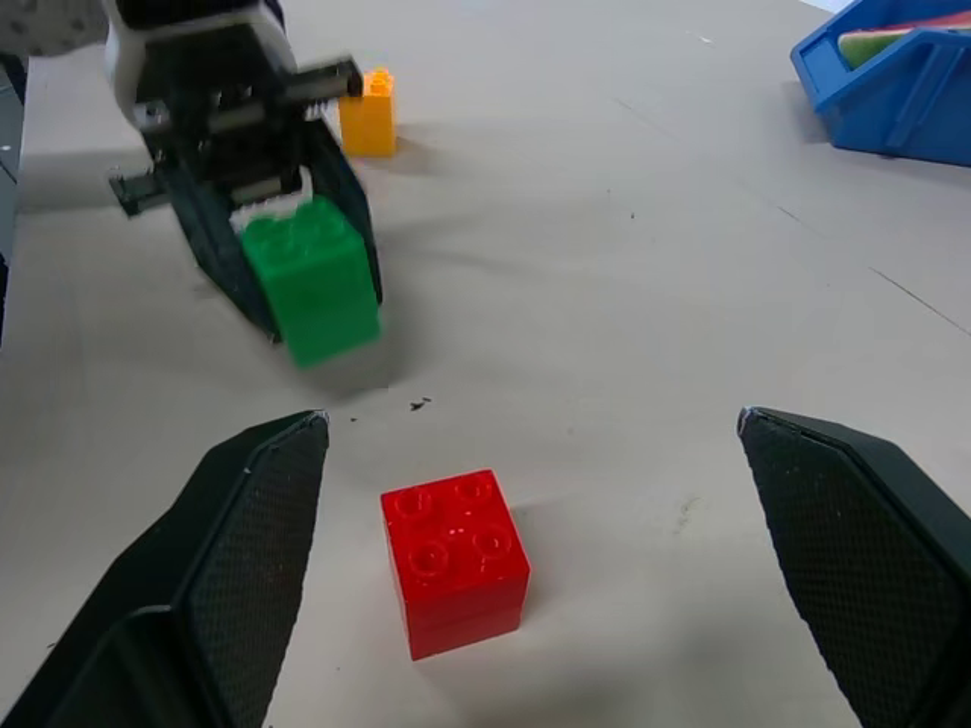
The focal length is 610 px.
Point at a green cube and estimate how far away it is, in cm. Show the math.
Location: (308, 257)
Endpoints: (290, 216), (348, 348)
Apparent size = sqrt((348 - 290)**2 + (348 - 216)**2) = 144 px
Actual size ~ 4.4 cm
Depth = focal length * actual size / apparent size = 610 * 4.4 / 144 = 18.6 cm
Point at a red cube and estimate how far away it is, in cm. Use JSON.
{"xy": [460, 561], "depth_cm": 13.8}
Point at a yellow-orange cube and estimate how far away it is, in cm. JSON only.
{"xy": [369, 135], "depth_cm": 33.4}
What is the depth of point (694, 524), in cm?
18.1
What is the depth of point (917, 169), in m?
0.370
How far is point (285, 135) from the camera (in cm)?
20.7
